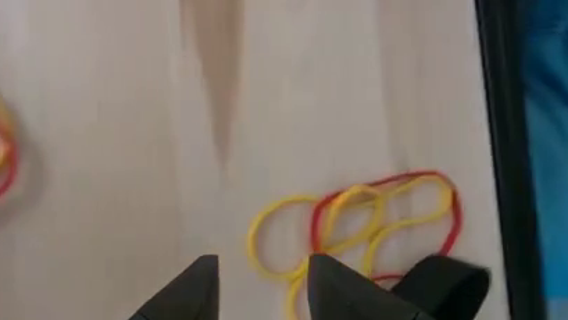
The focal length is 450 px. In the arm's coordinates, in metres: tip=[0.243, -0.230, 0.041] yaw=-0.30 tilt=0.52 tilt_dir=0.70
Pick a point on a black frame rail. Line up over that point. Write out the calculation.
Black frame rail: pixel (503, 153)
Going straight down, the gripper lands at: (213, 264)
Gap right in the image ≈ 0.133 m
Gap up in the image ≈ 0.046 m
Image right, in the arm's axes = (cos(yaw), sin(yaw)) = (cos(-0.30), sin(-0.30)) = (0.955, -0.296)
Image up, in the arm's axes = (-sin(yaw), cos(yaw)) = (0.296, 0.955)
Move = gap right × image right + gap up × image up = 0.133 × (0.955, -0.296) + 0.046 × (0.296, 0.955) = (0.141, 0.005) m
Goal = tip + move = (0.243, -0.230) + (0.141, 0.005) = (0.384, -0.225) m
Distance to move = √(0.141² + 0.005²) = 0.141 m
Lined up already (within 0.02 m)? 0.141 ≥ 0.02, so no
